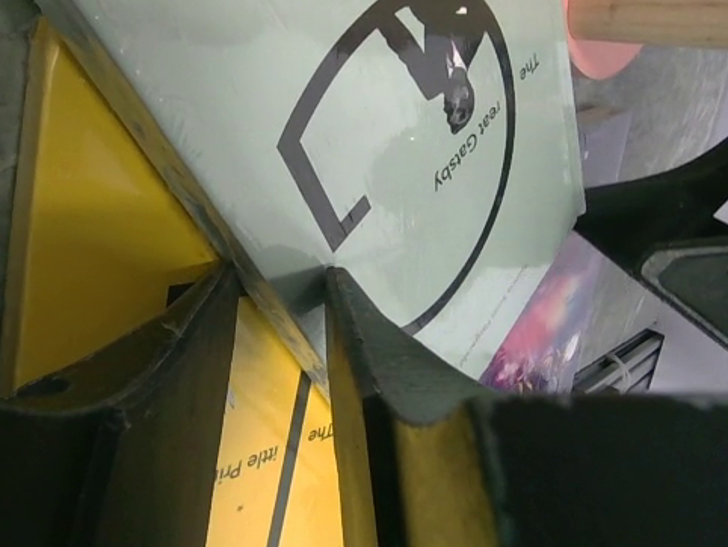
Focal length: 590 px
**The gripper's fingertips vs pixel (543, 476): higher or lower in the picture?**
Higher

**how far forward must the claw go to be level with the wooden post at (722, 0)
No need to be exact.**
0.09 meters

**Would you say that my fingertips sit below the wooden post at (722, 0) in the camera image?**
Yes

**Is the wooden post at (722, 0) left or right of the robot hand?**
Right

